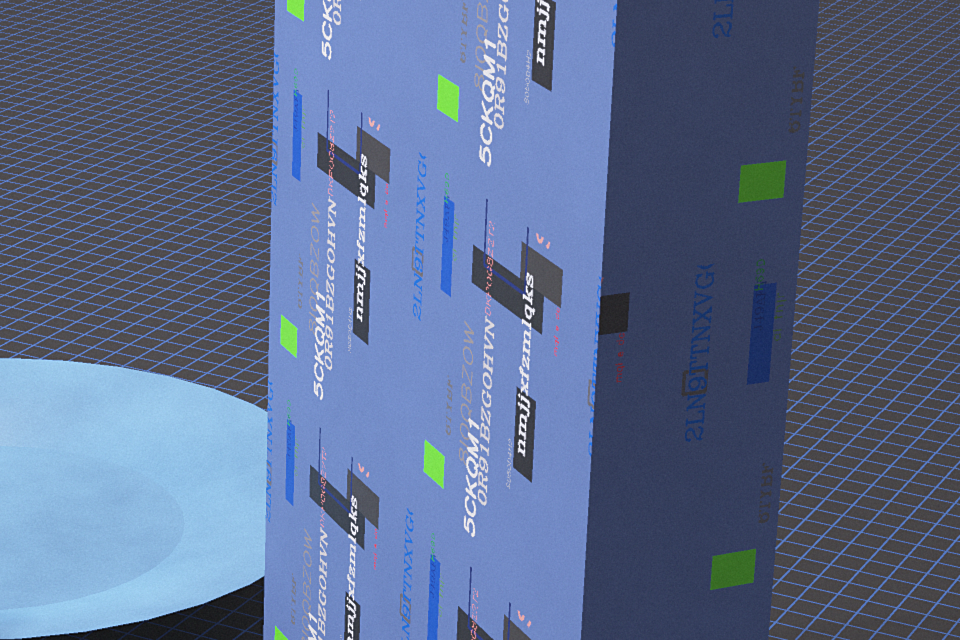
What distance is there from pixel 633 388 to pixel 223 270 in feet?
2.01

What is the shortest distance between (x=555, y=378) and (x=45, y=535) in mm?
358

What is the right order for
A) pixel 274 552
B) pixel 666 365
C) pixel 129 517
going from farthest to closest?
pixel 129 517
pixel 274 552
pixel 666 365

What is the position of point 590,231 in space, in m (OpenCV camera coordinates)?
(0.026, -0.021, 0.734)

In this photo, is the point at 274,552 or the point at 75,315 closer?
the point at 274,552

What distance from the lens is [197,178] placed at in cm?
145.6

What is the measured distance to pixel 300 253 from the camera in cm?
90.0

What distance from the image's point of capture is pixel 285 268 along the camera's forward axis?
2.990 ft

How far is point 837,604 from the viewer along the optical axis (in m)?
1.05

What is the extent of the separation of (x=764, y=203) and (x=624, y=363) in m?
0.05

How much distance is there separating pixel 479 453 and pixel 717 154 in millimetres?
115

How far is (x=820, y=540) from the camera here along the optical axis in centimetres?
110.3

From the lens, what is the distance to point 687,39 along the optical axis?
0.72 metres

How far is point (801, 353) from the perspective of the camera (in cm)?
127.5

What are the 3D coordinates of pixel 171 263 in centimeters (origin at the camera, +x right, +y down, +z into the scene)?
(-13.1, -2.4, 134.5)

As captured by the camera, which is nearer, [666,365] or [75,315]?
[666,365]

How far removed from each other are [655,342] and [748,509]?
5.6 cm

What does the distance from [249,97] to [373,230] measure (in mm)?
742

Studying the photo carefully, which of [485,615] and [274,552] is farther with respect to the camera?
[274,552]

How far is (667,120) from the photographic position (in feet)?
2.38

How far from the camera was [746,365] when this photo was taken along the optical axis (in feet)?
2.49

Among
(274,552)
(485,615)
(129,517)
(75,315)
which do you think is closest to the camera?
(485,615)

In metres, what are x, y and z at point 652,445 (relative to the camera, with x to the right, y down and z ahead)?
(0.041, 0.030, 0.754)
